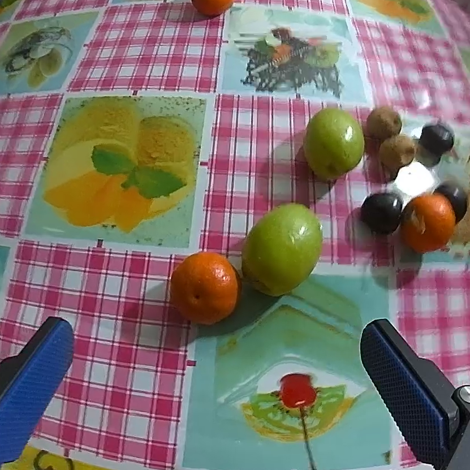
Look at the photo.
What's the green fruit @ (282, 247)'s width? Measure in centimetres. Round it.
4 centimetres
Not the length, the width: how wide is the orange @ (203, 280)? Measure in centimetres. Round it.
3 centimetres
